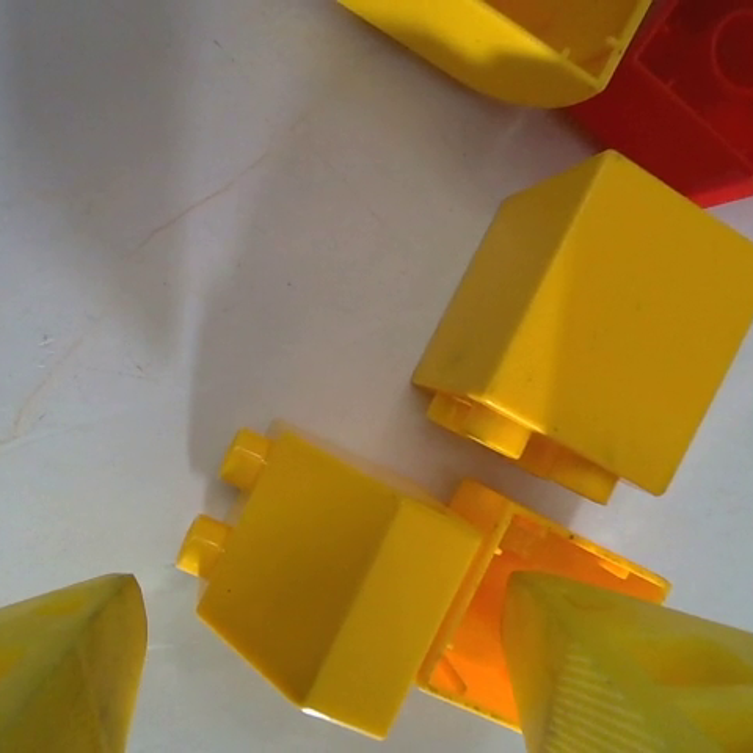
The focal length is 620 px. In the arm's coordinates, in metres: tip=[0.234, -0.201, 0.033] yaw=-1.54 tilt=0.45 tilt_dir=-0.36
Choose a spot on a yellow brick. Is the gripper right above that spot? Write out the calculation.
Yellow brick: at (336, 589)
Going straight down, the gripper lands at: (323, 605)
Error right in the picture ≈ 0.000 m
Error up in the picture ≈ 0.006 m
Picture right, in the arm's axes = (cos(yaw), sin(yaw)) = (cos(-1.54), sin(-1.54)) = (0.031, -1.000)
Picture up, in the arm's axes = (-sin(yaw), cos(yaw)) = (1.000, 0.031)
Move = error right × picture right + error up × picture up = 0.000 × (0.031, -1.000) + 0.006 × (1.000, 0.031) = (0.006, 0.000) m
New position = tip + move = (0.234, -0.201) + (0.006, 0.000) = (0.240, -0.201) m
Distance to move = √(0.006² + 0.000²) = 0.006 m
Lined up (within 0.02 m)? 0.006 < 0.02, so yes
